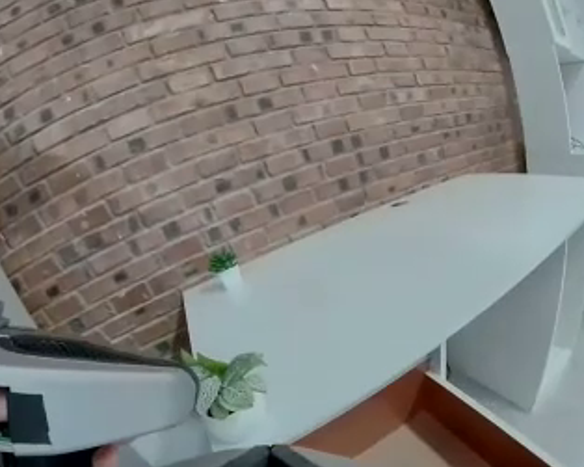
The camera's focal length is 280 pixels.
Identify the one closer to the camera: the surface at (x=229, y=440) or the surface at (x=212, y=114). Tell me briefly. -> The surface at (x=229, y=440), by the look of it.
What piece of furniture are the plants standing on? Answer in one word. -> Desk
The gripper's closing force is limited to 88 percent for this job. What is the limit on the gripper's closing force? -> 88 percent
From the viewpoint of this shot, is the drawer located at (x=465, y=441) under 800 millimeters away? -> yes
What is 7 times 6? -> It is 42.
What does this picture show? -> A white desk with two small potted plants and an open drawer stands against a brick wall, with part of a gripper at the left edge.
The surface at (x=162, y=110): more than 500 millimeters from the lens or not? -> yes
